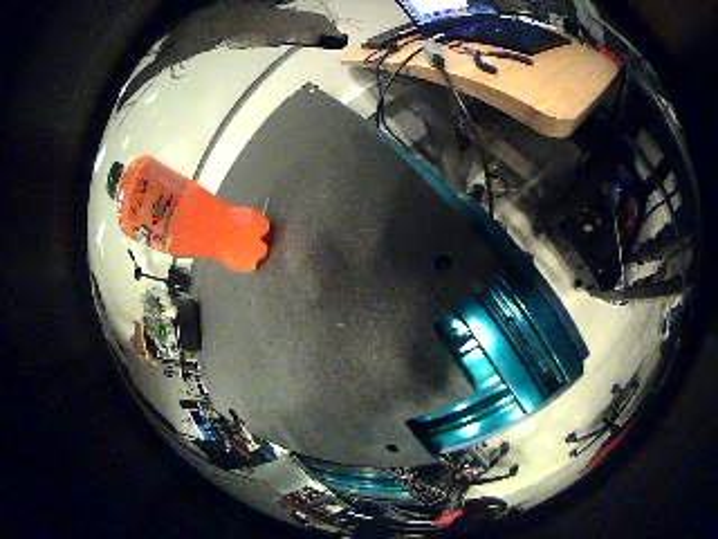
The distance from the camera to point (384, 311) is 3.6 in.
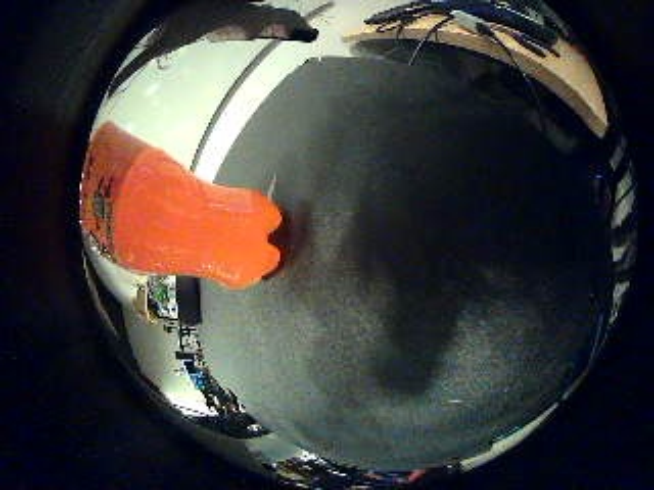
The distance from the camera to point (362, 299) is 2.5 in.
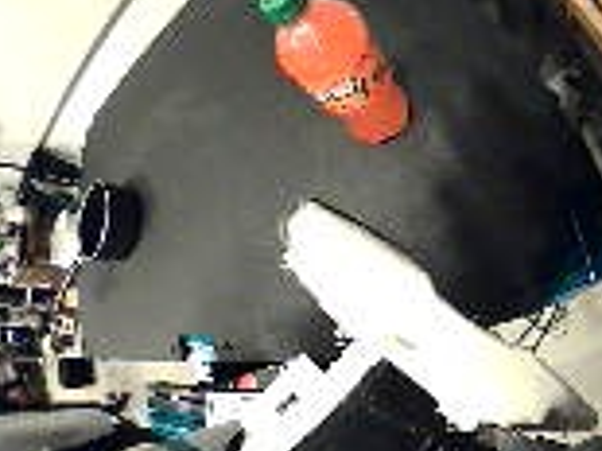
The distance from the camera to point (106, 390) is 80.1 in.
